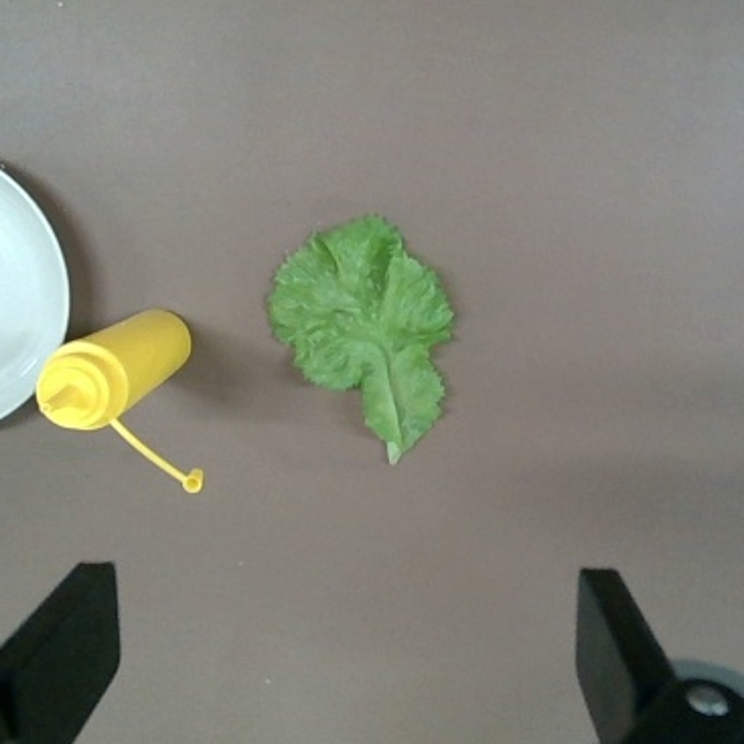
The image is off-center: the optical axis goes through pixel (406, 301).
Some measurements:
Where in 3D space is the yellow squeeze bottle, relative to the camera? Use the camera axes x right, y down, z forward and give the answer in cm.

(-15.6, 3.7, 40.2)

x, y, z in cm of the lettuce leaf relative to the camera (x right, y down, z forward)?

(-3.3, 0.5, 53.3)

